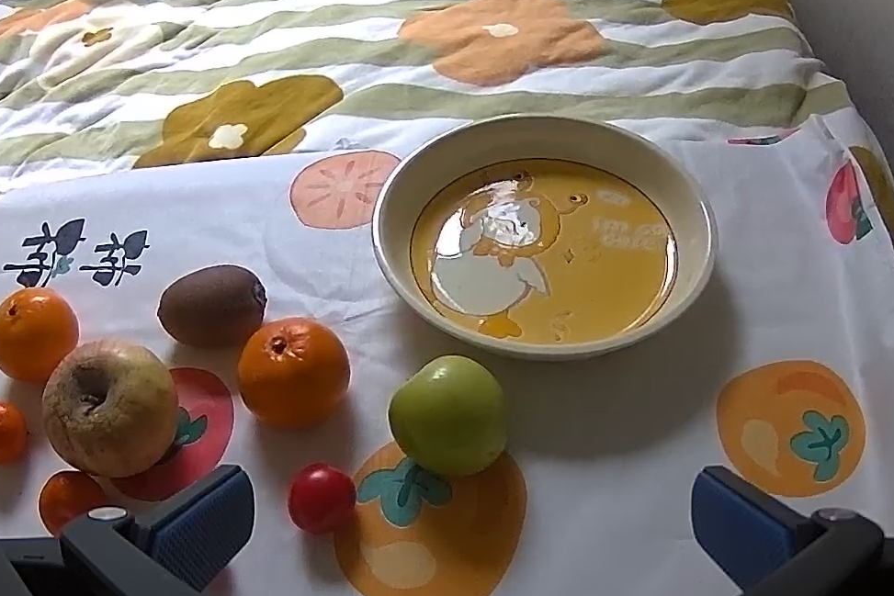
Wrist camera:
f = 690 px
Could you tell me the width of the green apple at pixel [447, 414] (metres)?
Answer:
0.056
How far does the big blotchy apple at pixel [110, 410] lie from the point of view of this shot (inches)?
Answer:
11.7
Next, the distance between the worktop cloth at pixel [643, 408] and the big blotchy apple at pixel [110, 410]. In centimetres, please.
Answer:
27.0
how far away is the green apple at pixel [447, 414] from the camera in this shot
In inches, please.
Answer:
12.1
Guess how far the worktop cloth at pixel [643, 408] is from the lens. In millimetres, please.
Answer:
351
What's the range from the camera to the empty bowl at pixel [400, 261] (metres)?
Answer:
0.395
